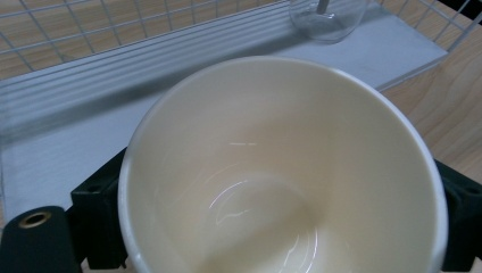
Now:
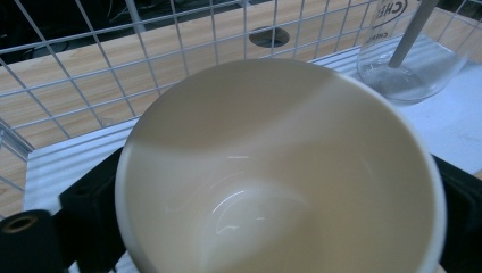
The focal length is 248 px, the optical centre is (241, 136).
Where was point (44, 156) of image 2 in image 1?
[12, 85]
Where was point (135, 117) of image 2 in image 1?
[94, 54]
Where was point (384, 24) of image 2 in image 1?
out of view
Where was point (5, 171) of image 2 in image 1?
out of view
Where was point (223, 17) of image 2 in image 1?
out of view
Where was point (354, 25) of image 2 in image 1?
out of view
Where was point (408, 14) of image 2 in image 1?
out of view
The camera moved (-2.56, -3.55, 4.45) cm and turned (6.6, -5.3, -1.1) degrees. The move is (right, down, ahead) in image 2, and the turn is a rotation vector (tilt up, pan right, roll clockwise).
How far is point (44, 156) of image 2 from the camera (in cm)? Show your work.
In image 1: (12, 85)
Lens distortion: small
Without the rotation = (12, 85) rotated by (-6.6, 5.3, 1.1) degrees = (55, 113)
Shift in y = 113 - 156 = -43 px
Pixels from centre = 113 - 136 = -23 px
Depth = (focal length * move down - pixels from centre * move ahead) / shift = (248 * (-3.55) - (-23) * 4.45) / (-43) = (-880.4 - (-102.35)) / (-43) = -778.05 / (-43) = 18.1 cm
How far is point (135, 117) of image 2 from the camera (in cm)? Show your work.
In image 1: (94, 54)
Lens distortion: small
Without the rotation = (94, 54) rotated by (-6.6, 5.3, 1.1) degrees = (128, 85)
Shift in y = 85 - 117 = -32 px
Pixels from centre = 85 - 136 = -51 px
Depth = (focal length * move down - pixels from centre * move ahead) / shift = (248 * (-3.55) - (-51) * 4.45) / (-32) = (-880.4 - (-226.95)) / (-32) = -653.45 / (-32) = 20.4 cm
